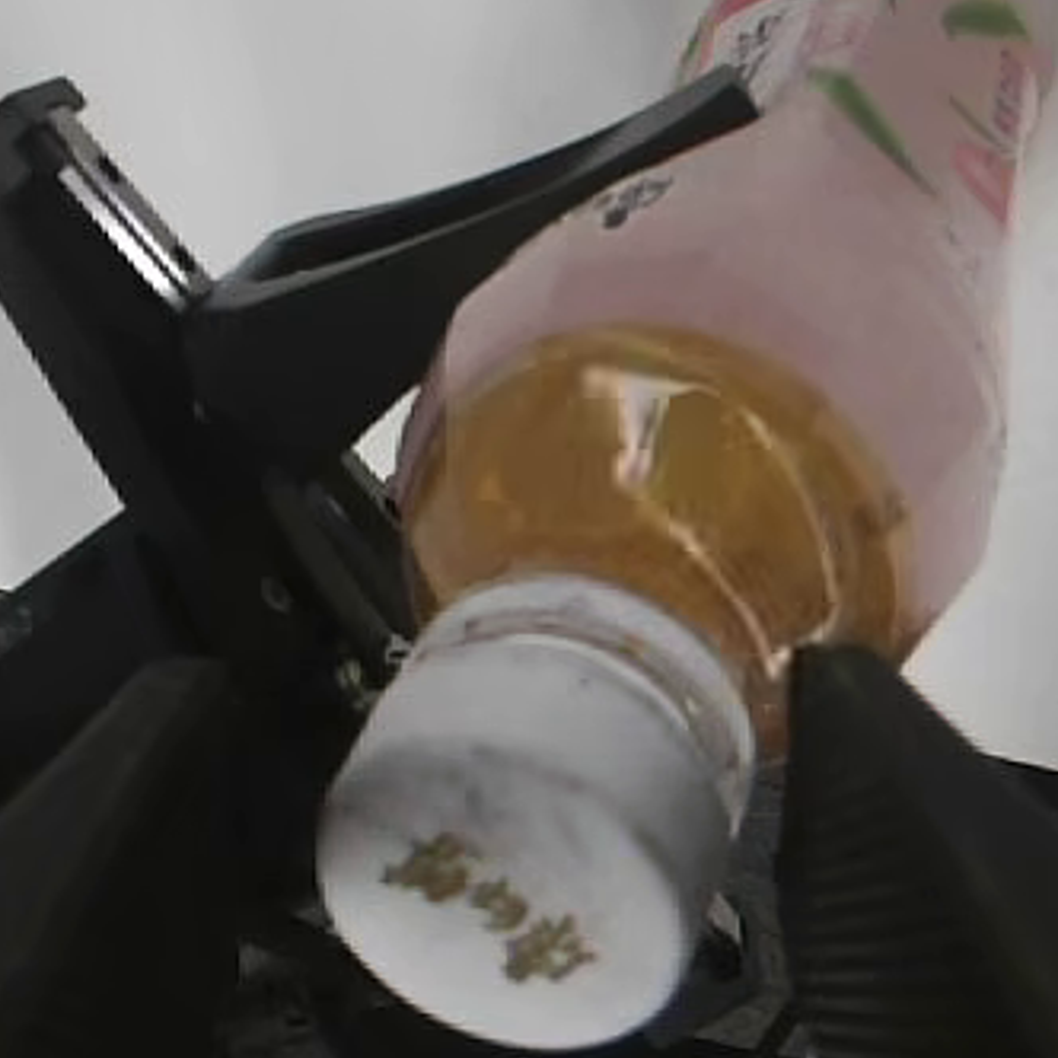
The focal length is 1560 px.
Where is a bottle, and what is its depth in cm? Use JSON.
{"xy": [702, 444], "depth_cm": 13.1}
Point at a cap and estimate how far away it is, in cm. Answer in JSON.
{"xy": [533, 811], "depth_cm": 10.6}
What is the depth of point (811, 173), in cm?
15.8
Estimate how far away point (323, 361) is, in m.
0.184
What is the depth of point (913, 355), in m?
0.143
